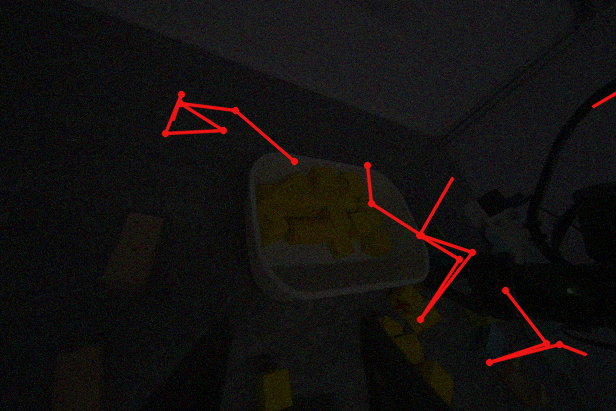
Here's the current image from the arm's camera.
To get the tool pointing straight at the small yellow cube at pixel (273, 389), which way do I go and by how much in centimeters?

1.4 centimetres to the left / 13.4 centimetres down

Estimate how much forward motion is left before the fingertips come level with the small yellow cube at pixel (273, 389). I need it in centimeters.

4.6 centimetres

